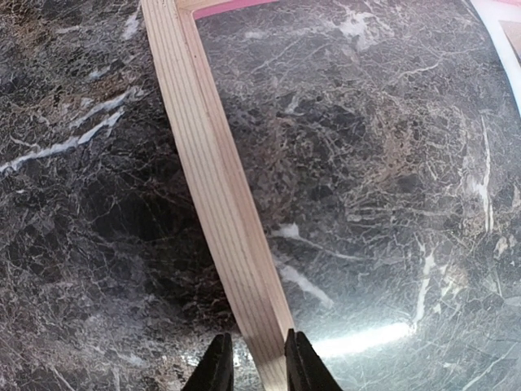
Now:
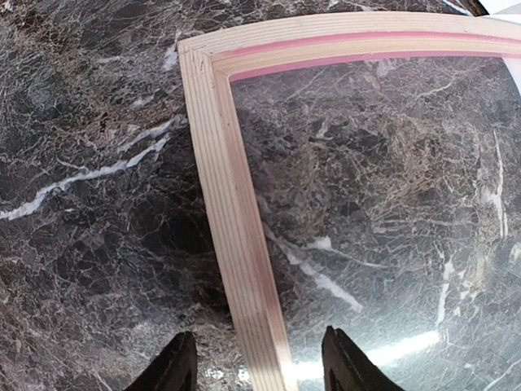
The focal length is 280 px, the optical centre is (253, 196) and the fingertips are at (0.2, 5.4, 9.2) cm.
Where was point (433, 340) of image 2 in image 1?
[411, 338]
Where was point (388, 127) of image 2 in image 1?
[367, 105]
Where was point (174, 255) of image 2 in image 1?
[126, 241]
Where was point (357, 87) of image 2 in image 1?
[334, 60]
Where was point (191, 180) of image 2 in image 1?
[145, 158]
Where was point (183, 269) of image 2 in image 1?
[135, 256]
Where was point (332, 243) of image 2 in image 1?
[300, 231]
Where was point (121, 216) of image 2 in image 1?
[71, 197]
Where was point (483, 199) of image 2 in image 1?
[468, 189]
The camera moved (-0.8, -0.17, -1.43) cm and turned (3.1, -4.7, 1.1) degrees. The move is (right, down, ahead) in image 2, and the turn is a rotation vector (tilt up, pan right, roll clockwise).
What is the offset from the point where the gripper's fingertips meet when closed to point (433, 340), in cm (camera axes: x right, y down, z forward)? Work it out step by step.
In image 1: (411, 338)
Lens distortion: too large to triangulate
Depth by eye ≈ 12.5 cm
Right of the camera ≈ 10.5 cm
Down from the camera ≈ 8.4 cm
From the fingertips = (right, down, depth) - fingertips = (10.5, 8.4, 12.5) - (0.2, 5.4, 9.2) = (10.3, 3.0, 3.3) cm
Would the fingertips close on that exact spot? no
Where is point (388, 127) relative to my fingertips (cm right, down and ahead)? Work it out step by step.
In image 1: (367, 105)
Lens distortion: too large to triangulate
Depth by eye ≈ 13.4 cm
Right of the camera ≈ 7.2 cm
Down from the camera ≈ -3.7 cm
From the fingertips = (right, down, depth) - fingertips = (7.2, -3.7, 13.4) - (0.2, 5.4, 9.2) = (7.0, -9.1, 4.2) cm
Would the fingertips close on that exact spot? no
